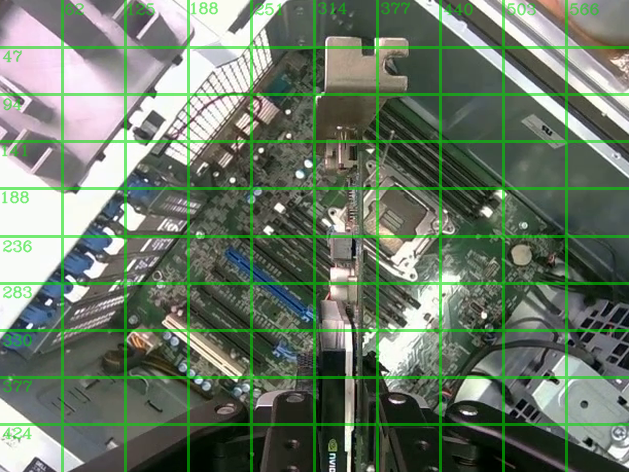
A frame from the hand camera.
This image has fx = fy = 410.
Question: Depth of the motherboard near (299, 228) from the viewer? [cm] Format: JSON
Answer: {"value_cm": 37.1}

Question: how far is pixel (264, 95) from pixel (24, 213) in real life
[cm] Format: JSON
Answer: {"value_cm": 26.2}

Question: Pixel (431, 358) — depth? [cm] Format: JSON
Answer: {"value_cm": 37.1}

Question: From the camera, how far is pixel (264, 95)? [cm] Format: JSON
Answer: {"value_cm": 35.5}

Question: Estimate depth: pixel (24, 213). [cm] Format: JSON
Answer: {"value_cm": 39.4}

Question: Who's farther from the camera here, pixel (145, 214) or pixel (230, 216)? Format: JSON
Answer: {"value": "pixel (230, 216)"}

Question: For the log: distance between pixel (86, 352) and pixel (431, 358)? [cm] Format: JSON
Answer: {"value_cm": 29.4}

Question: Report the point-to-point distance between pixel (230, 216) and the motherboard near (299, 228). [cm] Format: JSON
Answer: {"value_cm": 6.4}

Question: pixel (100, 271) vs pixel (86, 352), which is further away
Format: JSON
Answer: {"value": "pixel (86, 352)"}

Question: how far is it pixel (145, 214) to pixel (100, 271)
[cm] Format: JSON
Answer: {"value_cm": 5.0}

